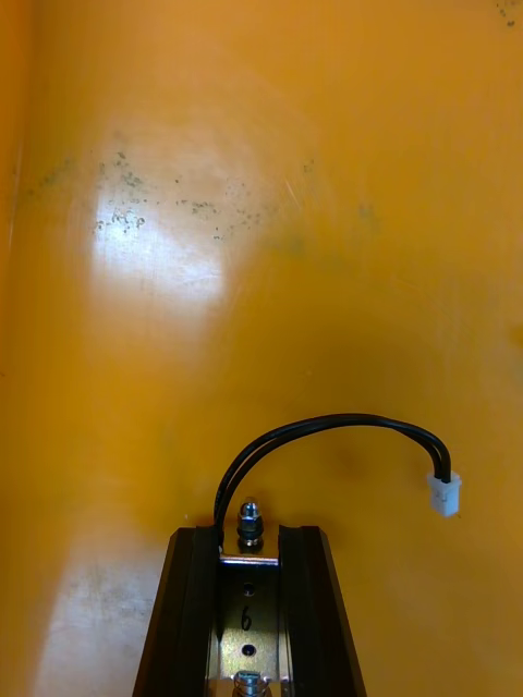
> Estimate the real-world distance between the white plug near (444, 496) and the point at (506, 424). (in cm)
2.4 cm
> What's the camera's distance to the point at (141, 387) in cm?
10.5 cm
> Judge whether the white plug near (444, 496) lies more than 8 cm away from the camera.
yes
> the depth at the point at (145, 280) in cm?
10.3 cm
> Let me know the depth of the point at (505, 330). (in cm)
10.6 cm
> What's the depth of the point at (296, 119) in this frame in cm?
10.1 cm
